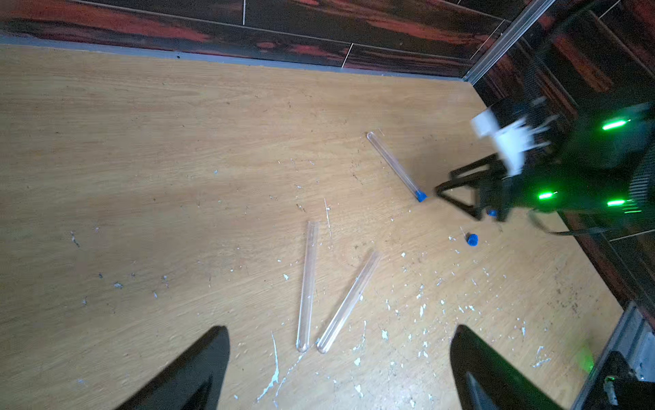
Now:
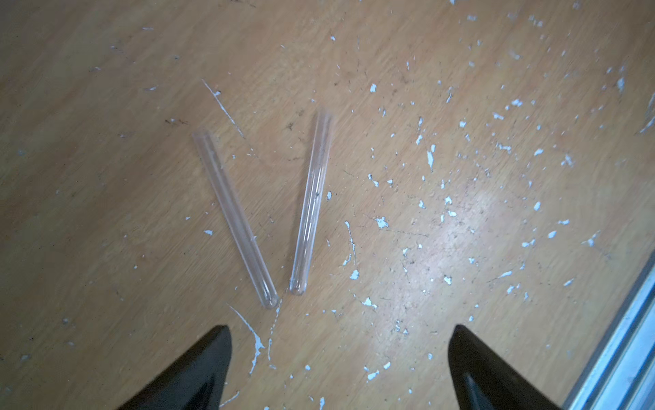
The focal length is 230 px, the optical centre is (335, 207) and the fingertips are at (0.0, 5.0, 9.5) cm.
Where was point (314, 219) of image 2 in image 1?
[350, 307]
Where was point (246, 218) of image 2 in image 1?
[312, 281]
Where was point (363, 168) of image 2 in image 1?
[385, 294]
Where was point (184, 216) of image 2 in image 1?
[277, 258]
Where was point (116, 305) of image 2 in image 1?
[202, 287]
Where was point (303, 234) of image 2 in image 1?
[340, 312]
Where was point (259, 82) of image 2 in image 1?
[350, 217]
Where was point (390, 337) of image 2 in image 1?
out of view
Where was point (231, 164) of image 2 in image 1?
[317, 247]
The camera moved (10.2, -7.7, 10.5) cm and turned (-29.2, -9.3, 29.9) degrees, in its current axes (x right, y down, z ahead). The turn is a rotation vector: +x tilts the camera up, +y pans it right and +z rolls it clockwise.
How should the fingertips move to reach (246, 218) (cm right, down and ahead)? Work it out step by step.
Same point in image 1: (312, 281)
Lens distortion: small
Without the rotation = (312, 281) rotated by (29.2, 9.3, -29.9) degrees = (357, 158)
Shift in x = 357 - 246 = 111 px
Pixels from centre = 357 - 335 = 22 px
Depth = (focal length * move right - pixels from centre * move ahead) / shift = (230 * 10.2 - 22 * 10.5) / 111 = (2346 - 231) / 111 = 2115 / 111 = 19.1 cm
Right of the camera = (x - centre x) * depth / focal length = (246 - 335) * 19.1 / 230 = -7.4 cm
Down from the camera = (y - centre y) * depth / focal length = (218 - 207) * 19.1 / 230 = 0.9 cm
From the fingertips = (right, down, depth) - fingertips = (-7.4, 0.9, 19.1) - (0.0, 5.0, 9.5) = (-7.4, -4.1, 9.6) cm
Between the fingers? no
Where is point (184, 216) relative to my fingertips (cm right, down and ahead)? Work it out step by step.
Same point in image 1: (277, 258)
Lens distortion: small
Without the rotation = (277, 258) rotated by (29.2, 9.3, -29.9) degrees = (317, 156)
Shift in x = 317 - 184 = 133 px
Pixels from centre = 317 - 335 = -18 px
Depth = (focal length * move right - pixels from centre * move ahead) / shift = (230 * 10.2 - (-18) * 10.5) / 133 = (2346 - (-189)) / 133 = 2535 / 133 = 19.1 cm
Right of the camera = (x - centre x) * depth / focal length = (184 - 335) * 19.1 / 230 = -12.5 cm
Down from the camera = (y - centre y) * depth / focal length = (216 - 207) * 19.1 / 230 = 0.7 cm
From the fingertips = (right, down, depth) - fingertips = (-12.5, 0.7, 19.1) - (0.0, 5.0, 9.5) = (-12.5, -4.3, 9.6) cm
Between the fingers? no
